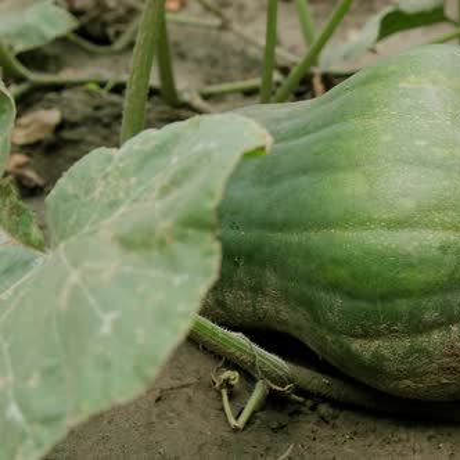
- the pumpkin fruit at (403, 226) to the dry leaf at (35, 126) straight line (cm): 49
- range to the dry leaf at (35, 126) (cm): 136
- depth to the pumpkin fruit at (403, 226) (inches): 39
